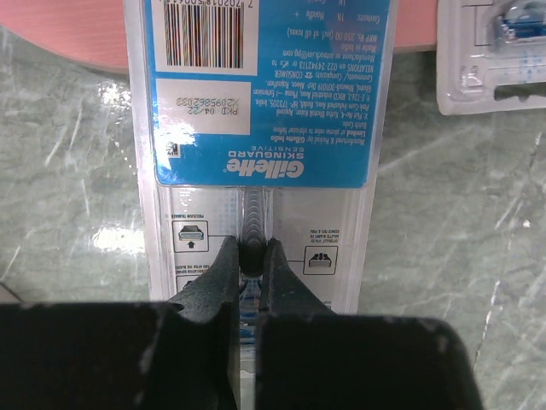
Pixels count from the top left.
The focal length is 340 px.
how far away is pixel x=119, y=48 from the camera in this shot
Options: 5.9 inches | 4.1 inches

5.9 inches

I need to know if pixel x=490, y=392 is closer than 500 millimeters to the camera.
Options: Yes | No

Yes

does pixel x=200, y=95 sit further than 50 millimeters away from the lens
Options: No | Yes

Yes

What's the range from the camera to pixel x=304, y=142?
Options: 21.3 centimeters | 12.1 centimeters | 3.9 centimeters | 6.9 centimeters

12.1 centimeters

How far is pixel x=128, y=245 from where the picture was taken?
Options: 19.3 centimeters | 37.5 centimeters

19.3 centimeters

